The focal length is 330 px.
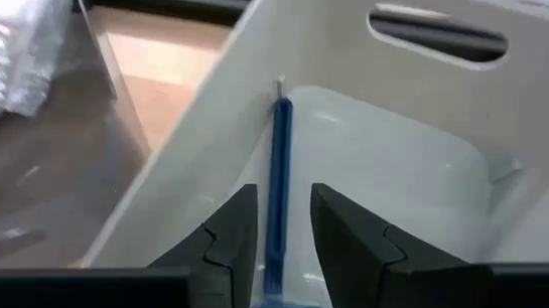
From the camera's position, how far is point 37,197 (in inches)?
6.78

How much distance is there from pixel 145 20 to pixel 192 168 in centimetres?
15.5

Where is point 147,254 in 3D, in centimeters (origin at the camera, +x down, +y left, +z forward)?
(3.4, 4.4, 11.1)

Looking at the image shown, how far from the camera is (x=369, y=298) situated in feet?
0.22

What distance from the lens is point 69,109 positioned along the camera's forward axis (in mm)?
195

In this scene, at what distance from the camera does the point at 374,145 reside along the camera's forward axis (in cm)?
18.6

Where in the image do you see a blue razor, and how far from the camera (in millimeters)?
[281,168], 175 millimeters

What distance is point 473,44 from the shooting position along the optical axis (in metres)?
0.19

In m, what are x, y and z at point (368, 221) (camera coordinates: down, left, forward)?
(0.016, -0.022, 0.079)

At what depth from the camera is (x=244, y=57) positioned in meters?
0.13

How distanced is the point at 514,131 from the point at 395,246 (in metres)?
0.13

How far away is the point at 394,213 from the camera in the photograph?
172 millimetres

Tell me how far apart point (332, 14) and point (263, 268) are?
0.13 metres

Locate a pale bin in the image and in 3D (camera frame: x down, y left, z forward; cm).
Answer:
(422,158), at (0.2, -8.1, 18.3)

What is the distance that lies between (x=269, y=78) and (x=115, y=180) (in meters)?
0.10

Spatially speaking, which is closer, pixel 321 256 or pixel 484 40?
pixel 321 256

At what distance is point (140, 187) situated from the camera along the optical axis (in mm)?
94

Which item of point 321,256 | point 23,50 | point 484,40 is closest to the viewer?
point 321,256

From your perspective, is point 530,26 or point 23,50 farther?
point 23,50
